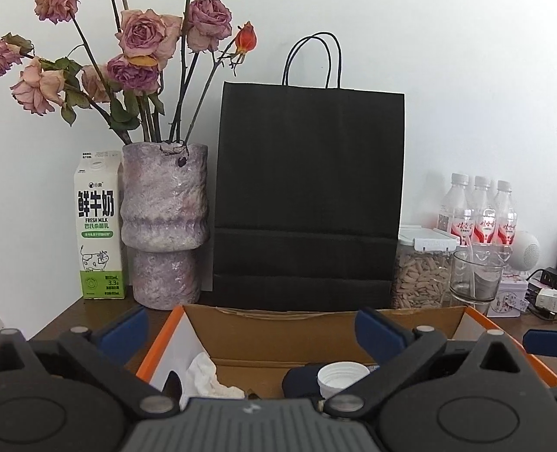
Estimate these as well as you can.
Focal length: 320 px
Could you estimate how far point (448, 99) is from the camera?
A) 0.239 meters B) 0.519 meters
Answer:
B
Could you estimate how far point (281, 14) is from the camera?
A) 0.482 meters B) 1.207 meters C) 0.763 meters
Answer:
A
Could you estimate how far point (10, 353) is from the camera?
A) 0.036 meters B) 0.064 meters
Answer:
B
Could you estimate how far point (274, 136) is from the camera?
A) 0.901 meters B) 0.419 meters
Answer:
B
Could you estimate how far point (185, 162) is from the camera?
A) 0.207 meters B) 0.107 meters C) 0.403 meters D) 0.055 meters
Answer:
C
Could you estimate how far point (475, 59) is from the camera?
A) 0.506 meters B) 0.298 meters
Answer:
A
